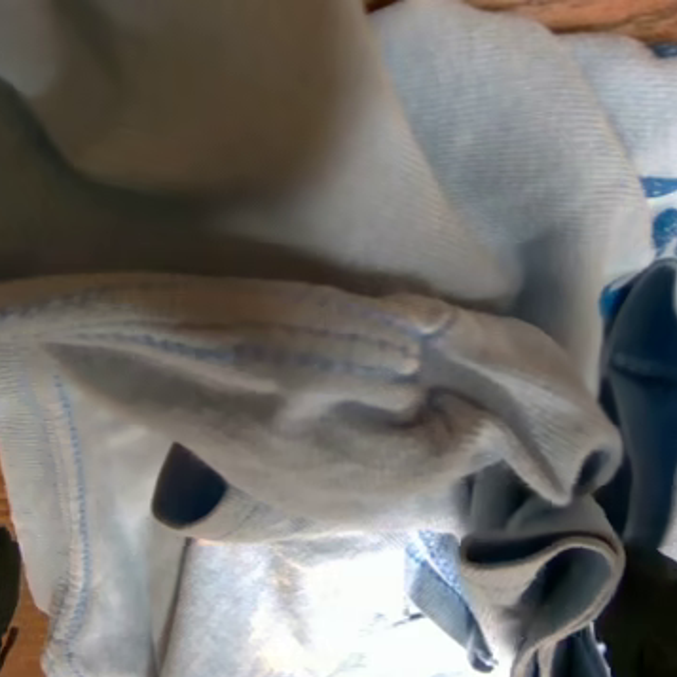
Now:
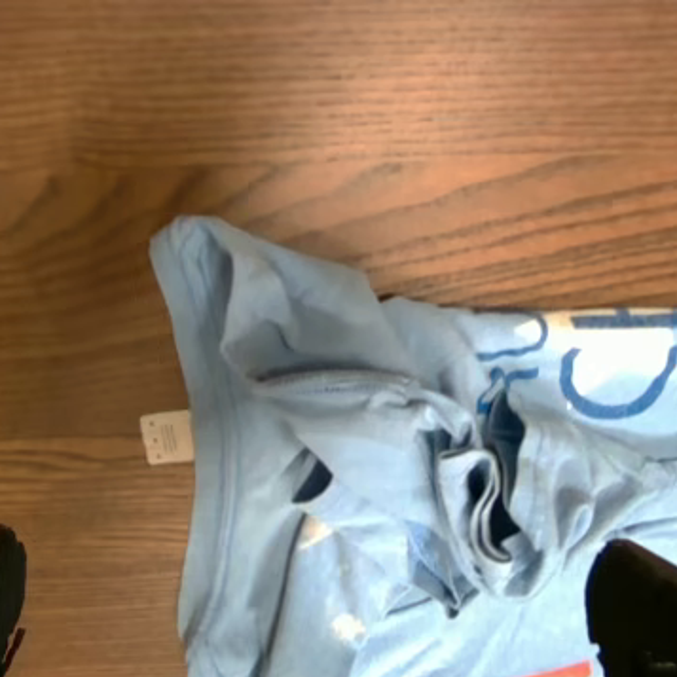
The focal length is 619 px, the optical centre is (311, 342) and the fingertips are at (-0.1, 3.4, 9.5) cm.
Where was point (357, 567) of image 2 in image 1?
[304, 587]
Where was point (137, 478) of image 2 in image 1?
out of view
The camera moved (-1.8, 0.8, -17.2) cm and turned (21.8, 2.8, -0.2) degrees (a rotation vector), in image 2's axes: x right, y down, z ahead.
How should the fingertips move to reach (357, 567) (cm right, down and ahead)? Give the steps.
In image 1: (304, 587)
Lens distortion: small
Without the rotation = (304, 587) rotated by (-21.8, -2.8, 0.2) degrees = (265, 928)
Shift in y = 928 − 567 = 361 px
Pixels from centre = 928 − 342 = 586 px
Depth = (focal length × move down − pixels from centre × move ahead) / shift = (619 × 0.8 − 586 × (-17.2)) / 361 = (495.2 − (-10079.2)) / 361 = 10574.4 / 361 = 29.3 cm
Right of the camera = (x − centre x) × depth / focal length = (357 − 311) × 29.3 / 619 = 2.2 cm
Down from the camera = (y − centre y) × depth / focal length = (567 − 342) × 29.3 / 619 = 10.7 cm
From the fingertips = (right, down, depth) − fingertips = (2.2, 10.7, 29.3) − (-0.1, 3.4, 9.5) = (2.3, 7.3, 19.8) cm
Between the fingers? no
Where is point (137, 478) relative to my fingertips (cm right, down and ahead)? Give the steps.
In image 1: out of view, so can't triangulate
Depth by eye ≈ 30.4 cm
Right of the camera = (x − centre x) × depth / focal length = (137 − 311) × 30.4 / 619 = -8.5 cm
Down from the camera = (y − centre y) × depth / focal length = (478 − 342) × 30.4 / 619 = 6.7 cm
From the fingertips = (right, down, depth) − fingertips = (-8.5, 6.7, 30.4) − (-0.1, 3.4, 9.5) = (-8.4, 3.3, 20.9) cm
Between the fingers? no
